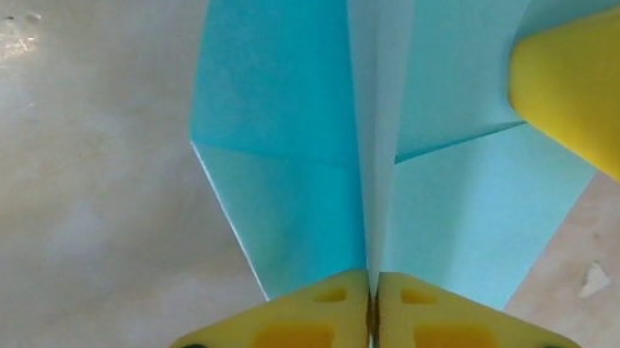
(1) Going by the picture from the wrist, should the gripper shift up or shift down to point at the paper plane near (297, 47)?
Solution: up
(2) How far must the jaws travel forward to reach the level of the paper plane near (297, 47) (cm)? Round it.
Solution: 3 centimetres
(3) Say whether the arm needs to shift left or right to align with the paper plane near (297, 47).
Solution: left
